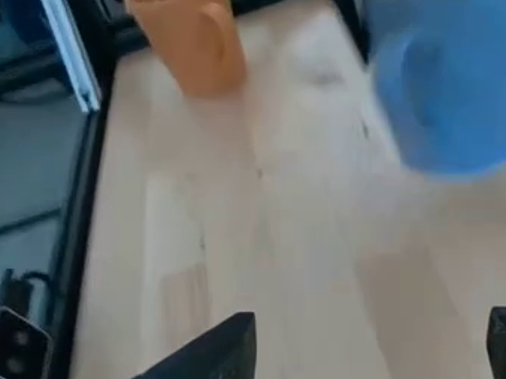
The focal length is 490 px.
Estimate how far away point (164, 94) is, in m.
0.492
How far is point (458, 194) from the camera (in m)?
0.315
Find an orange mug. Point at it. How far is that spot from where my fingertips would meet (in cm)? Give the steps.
Where the fingertips would meet: pixel (374, 334), depth ≈ 10.9 cm
Orange mug: pixel (181, 11), depth ≈ 39.3 cm
Ahead = object depth - fingertip depth = 39.3 - 10.9 = 28.4 cm
Right of the fingertips ≈ -12.9 cm
Down from the fingertips ≈ -21.4 cm
Total distance = √(ahead² + right² + down²) = √(28.4² + (-12.9)² + (-21.4)²) = 37.8 cm
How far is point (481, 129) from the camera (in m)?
0.244
